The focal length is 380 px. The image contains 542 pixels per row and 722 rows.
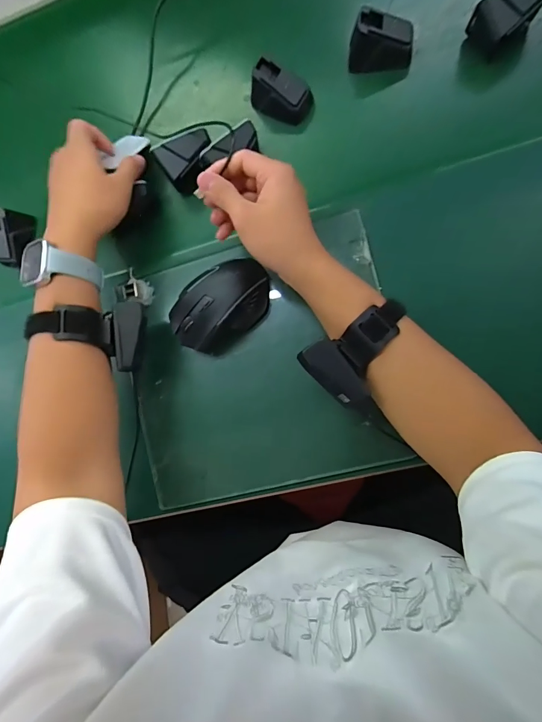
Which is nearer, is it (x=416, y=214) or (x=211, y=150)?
(x=211, y=150)

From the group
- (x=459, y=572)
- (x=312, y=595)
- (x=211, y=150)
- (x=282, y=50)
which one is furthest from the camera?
(x=282, y=50)

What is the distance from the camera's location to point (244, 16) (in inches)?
19.95

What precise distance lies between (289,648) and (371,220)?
78.7 cm

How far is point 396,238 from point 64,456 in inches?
27.96

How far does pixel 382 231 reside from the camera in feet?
2.696

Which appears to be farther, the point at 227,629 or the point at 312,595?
the point at 312,595

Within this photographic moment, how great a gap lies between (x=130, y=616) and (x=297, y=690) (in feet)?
0.441

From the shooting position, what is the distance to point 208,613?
31.6cm

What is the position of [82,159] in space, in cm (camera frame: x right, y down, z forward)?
(-18.8, -19.8, 41.1)

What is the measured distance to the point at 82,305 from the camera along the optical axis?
383 millimetres

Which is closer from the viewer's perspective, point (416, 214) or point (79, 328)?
point (79, 328)

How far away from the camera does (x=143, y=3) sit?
551 mm

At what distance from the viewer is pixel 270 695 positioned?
0.814 feet

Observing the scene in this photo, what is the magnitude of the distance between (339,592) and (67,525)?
255 mm

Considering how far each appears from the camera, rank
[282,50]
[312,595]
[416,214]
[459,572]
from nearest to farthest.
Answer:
[459,572] < [312,595] < [282,50] < [416,214]

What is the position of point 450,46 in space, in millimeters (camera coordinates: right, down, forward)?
(197, -342, 448)

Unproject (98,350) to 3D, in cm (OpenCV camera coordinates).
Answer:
(-16.9, -0.8, 38.6)

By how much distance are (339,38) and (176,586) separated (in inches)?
28.89

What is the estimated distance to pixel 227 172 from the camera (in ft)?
1.249

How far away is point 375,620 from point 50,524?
0.272 meters

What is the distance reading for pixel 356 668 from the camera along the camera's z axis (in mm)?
271

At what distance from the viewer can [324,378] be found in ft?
1.144
